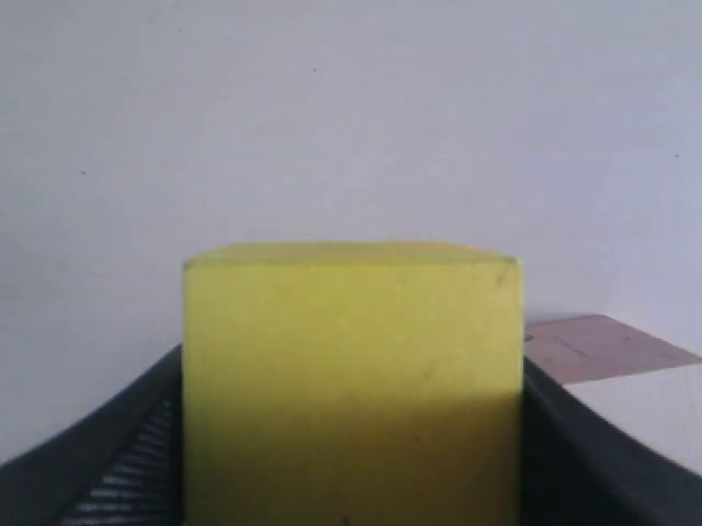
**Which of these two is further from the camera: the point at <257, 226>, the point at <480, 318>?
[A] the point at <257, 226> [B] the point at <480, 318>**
[A]

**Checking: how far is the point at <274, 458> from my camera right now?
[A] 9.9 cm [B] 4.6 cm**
[A]

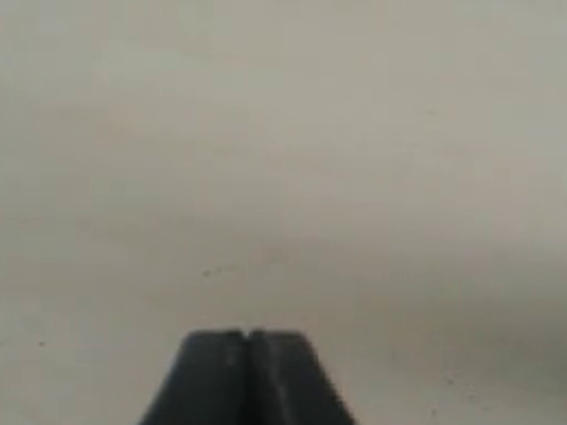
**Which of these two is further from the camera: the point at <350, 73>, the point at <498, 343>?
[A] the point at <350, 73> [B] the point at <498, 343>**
[A]

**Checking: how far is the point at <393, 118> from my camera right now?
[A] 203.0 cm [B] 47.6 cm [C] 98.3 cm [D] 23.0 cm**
[B]

